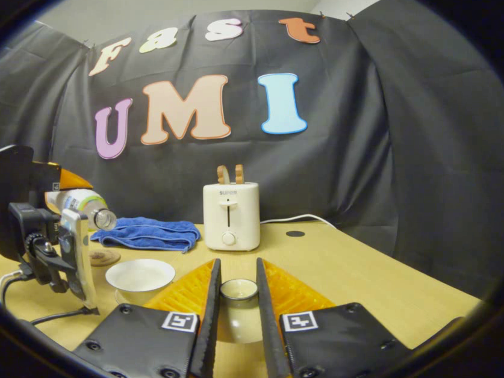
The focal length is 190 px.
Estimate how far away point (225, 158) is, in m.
0.729
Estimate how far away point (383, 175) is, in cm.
57.7
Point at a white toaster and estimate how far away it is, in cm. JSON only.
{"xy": [231, 200], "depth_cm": 41.5}
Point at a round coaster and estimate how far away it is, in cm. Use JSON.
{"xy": [105, 257], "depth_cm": 31.0}
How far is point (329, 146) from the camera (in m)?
0.631
